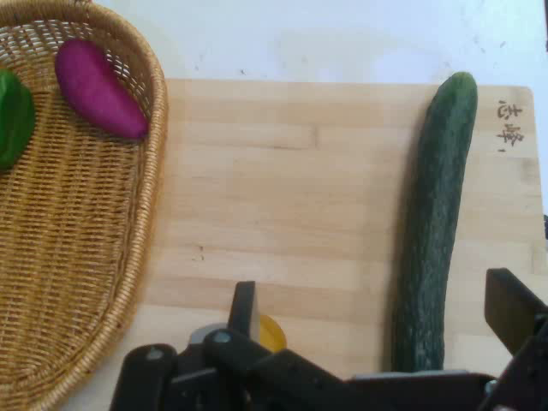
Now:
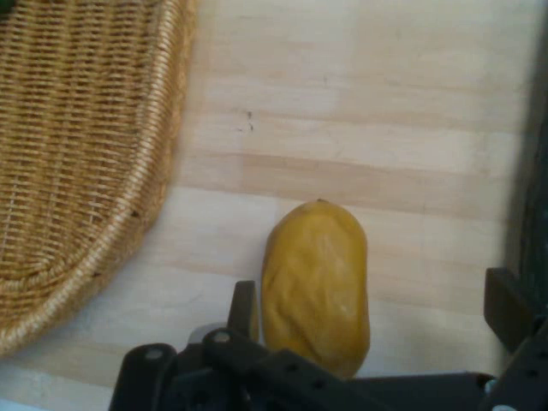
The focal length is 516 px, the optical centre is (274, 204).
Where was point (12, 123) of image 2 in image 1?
[9, 255]
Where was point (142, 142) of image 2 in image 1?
[127, 273]
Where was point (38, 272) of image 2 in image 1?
[27, 376]
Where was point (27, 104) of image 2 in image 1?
[24, 241]
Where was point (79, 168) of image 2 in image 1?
[65, 291]
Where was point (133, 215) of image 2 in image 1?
[117, 326]
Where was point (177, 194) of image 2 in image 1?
[144, 310]
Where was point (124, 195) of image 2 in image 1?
[112, 312]
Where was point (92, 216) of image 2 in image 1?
[74, 329]
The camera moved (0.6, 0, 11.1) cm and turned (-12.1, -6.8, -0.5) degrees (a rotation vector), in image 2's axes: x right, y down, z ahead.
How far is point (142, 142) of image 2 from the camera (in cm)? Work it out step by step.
Same point in image 1: (127, 273)
Lens distortion: small
Without the rotation = (127, 273) rotated by (12.1, 6.8, 0.5) degrees = (192, 162)
Parallax in x = 192 - 142 = 50 px
Pixels from centre = 192 - 274 = -82 px
Depth = (focal length * move right - pixels from centre * move ahead) / parallax = (516 * 0.6 - (-82) * 11.1) / 50 = (309.6 - (-910.2)) / 50 = 1219.8 / 50 = 24.4 cm
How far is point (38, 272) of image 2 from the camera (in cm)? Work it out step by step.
Same point in image 1: (27, 376)
Lens distortion: small
Without the rotation = (27, 376) rotated by (12.1, 6.8, 0.5) degrees = (107, 254)
Parallax in x = 107 - 38 = 69 px
Pixels from centre = 107 - 274 = -167 px
Depth = (focal length * move right - pixels from centre * move ahead) / parallax = (516 * 0.6 - (-167) * 11.1) / 69 = (309.6 - (-1853.7)) / 69 = 2163.3 / 69 = 31.4 cm
